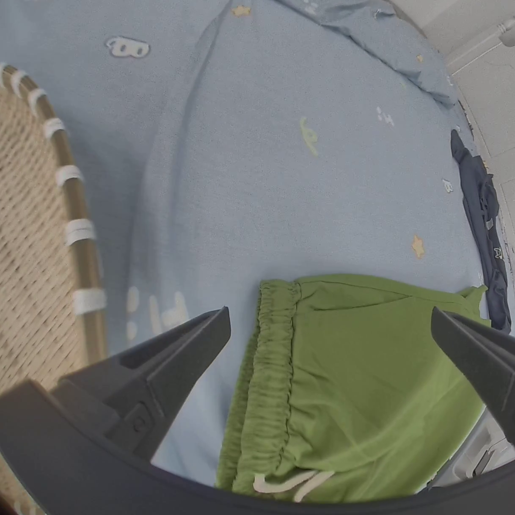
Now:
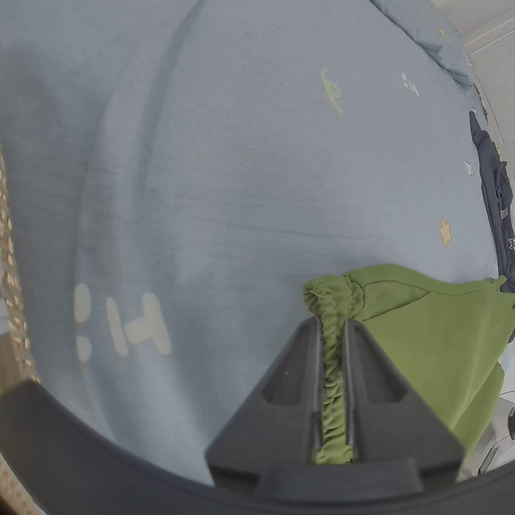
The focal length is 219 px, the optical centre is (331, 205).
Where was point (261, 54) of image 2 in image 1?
[250, 113]
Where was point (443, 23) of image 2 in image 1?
[422, 48]
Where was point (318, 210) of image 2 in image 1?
[296, 234]
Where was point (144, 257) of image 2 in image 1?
[174, 269]
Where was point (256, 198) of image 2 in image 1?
[250, 228]
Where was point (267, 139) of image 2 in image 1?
[257, 183]
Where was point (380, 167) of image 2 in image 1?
[351, 196]
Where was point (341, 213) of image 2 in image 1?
[316, 235]
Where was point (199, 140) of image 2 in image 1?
[208, 188]
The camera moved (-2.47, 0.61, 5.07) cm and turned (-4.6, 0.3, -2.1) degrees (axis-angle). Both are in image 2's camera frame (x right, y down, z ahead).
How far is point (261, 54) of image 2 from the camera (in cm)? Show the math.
Match in image 1: (250, 113)
Lens distortion: too large to triangulate
Estimated depth ≈ 14.9 cm
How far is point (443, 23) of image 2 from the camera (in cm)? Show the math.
Match in image 1: (422, 48)
Lens distortion: too large to triangulate
Estimated depth ≈ 48.9 cm
